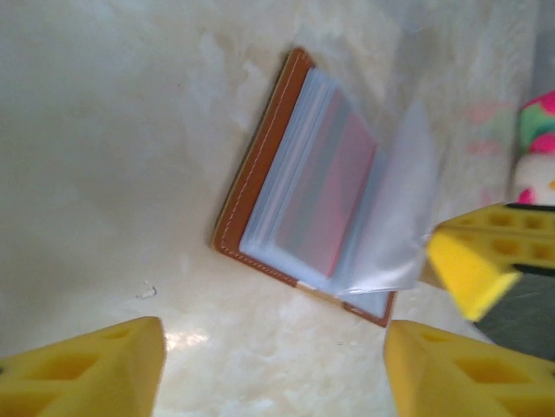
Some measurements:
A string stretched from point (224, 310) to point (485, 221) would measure 124 mm.
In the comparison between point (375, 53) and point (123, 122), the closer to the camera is point (123, 122).
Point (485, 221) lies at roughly 154 mm from the camera.
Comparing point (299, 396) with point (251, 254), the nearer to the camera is point (251, 254).
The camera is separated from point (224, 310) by 147 mm.
